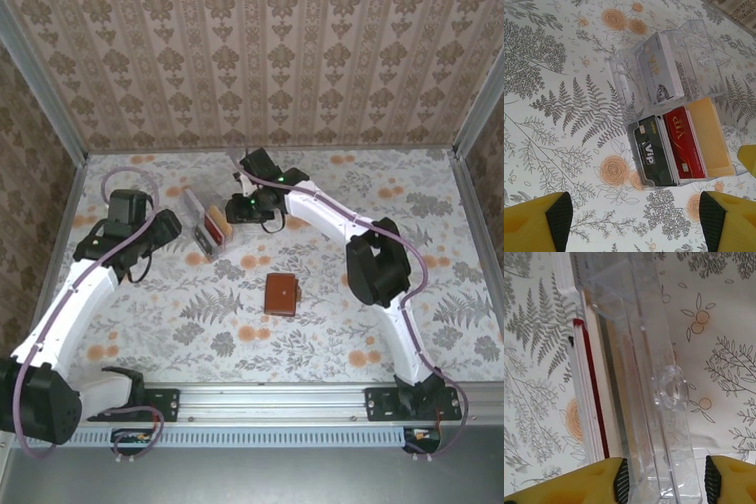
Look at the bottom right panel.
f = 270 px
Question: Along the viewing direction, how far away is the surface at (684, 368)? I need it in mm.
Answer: 190

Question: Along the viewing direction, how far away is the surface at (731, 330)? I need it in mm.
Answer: 170

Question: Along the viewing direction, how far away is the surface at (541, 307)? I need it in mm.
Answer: 270

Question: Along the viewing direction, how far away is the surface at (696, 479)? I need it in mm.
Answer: 189

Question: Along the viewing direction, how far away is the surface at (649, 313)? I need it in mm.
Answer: 188

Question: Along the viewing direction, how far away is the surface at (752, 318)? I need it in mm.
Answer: 162

